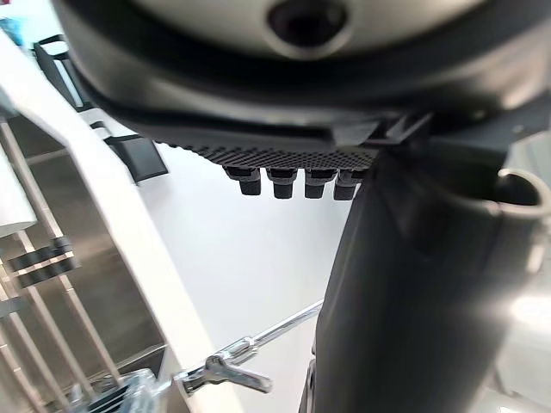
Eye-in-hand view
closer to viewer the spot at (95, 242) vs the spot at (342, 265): The spot at (342, 265).
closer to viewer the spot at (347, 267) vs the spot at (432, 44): The spot at (432, 44).
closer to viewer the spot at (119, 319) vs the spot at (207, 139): The spot at (207, 139).
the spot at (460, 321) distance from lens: 4.8 centimetres.
